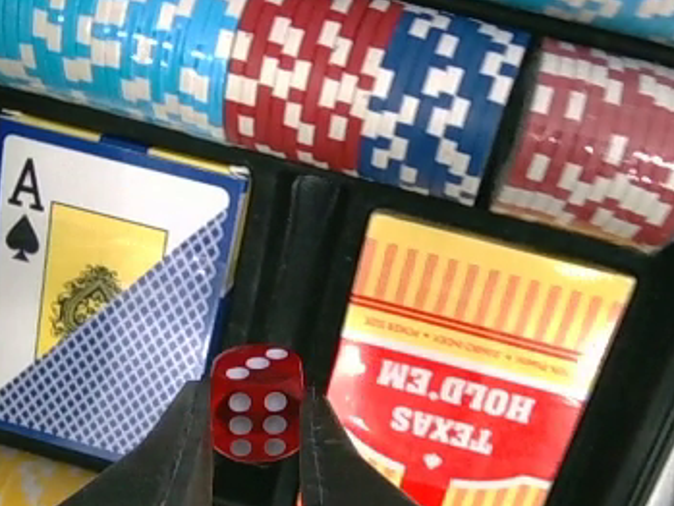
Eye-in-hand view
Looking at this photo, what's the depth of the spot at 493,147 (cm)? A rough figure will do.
I'd say 17 centimeters.
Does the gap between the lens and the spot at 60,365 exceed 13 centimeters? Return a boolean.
True
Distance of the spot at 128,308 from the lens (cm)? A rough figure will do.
Approximately 20 centimeters.
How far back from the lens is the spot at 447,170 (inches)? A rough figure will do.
Depth: 7 inches.
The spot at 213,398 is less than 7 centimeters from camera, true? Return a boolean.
False
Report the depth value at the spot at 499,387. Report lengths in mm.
193 millimeters from the camera.
